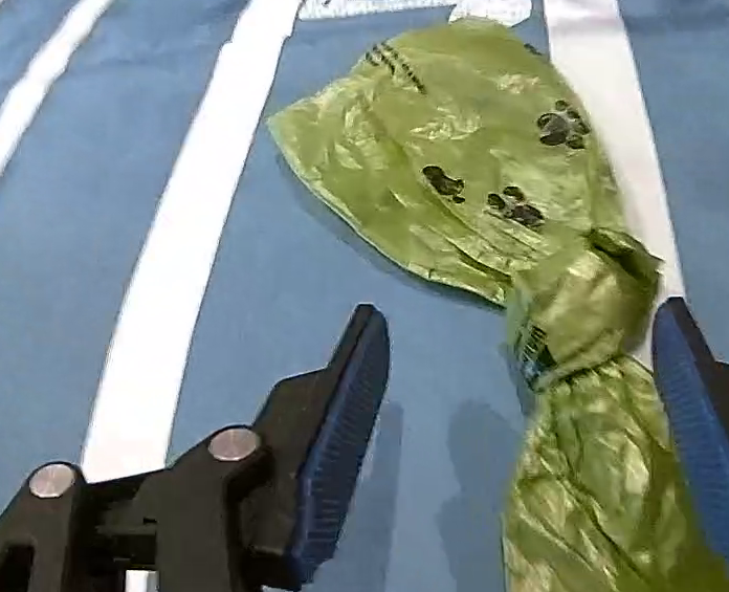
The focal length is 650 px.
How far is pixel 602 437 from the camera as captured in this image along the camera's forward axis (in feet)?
0.398

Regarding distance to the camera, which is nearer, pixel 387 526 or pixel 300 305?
pixel 387 526

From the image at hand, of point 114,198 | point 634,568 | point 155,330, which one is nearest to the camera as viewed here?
point 634,568

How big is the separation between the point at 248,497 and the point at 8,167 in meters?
0.233

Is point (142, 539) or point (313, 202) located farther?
point (313, 202)

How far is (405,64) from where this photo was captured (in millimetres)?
186

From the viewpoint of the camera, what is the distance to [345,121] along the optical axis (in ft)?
0.612

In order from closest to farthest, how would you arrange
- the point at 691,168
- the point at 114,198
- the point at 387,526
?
the point at 387,526 → the point at 691,168 → the point at 114,198

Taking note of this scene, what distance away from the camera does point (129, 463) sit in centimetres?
16.2

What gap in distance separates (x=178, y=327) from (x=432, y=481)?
0.276ft

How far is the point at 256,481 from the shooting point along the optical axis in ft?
0.277

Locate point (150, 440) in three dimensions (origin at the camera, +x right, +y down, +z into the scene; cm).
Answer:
(-5.8, 4.0, 16.5)

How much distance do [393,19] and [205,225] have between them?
10.8 centimetres

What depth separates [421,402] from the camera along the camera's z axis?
150 millimetres

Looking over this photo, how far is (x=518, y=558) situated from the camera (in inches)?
4.70

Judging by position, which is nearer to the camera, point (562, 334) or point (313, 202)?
point (562, 334)

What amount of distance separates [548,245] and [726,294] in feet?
0.153

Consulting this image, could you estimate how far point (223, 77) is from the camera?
240 millimetres

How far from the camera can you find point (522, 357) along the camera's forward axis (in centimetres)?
13.8

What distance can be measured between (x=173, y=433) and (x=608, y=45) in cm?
18.2

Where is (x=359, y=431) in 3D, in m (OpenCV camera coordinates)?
(-0.001, 0.023, 0.109)

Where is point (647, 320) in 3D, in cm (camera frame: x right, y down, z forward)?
(6.1, 0.7, 13.2)
